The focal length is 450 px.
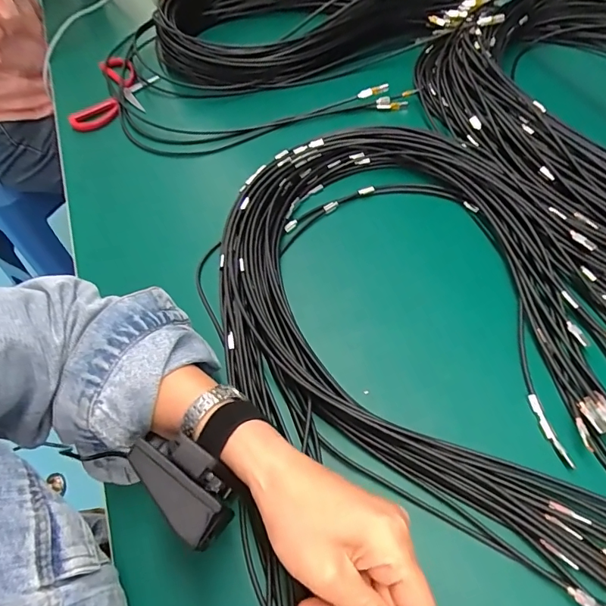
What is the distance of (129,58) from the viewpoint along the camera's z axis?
0.674 metres

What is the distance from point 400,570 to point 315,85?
1.973 feet

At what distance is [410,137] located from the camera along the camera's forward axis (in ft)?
1.642

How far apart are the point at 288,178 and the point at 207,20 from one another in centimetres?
43.2

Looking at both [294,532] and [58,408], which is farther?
[58,408]

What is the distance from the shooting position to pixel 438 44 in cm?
61.9

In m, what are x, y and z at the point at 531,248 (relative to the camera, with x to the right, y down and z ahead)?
(0.217, -0.051, 0.431)

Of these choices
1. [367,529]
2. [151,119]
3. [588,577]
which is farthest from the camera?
[151,119]

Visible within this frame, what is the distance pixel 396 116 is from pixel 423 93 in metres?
0.044

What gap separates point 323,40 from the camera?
62.4cm

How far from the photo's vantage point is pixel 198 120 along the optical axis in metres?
0.608

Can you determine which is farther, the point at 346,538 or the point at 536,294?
the point at 536,294

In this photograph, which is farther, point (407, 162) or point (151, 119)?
point (151, 119)

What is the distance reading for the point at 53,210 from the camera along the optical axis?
3.362 feet

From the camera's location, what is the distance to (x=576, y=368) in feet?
1.220

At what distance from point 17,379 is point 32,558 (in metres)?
0.109

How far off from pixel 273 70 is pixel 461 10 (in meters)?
0.288

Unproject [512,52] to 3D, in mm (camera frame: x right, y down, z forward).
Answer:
(289, -345, 626)

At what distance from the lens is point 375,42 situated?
25.73 inches

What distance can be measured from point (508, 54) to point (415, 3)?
0.500ft

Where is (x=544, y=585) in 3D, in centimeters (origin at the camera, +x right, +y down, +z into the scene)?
(15.5, 18.2, 29.2)

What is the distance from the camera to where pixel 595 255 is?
0.407 m

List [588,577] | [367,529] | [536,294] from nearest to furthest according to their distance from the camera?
[367,529], [588,577], [536,294]
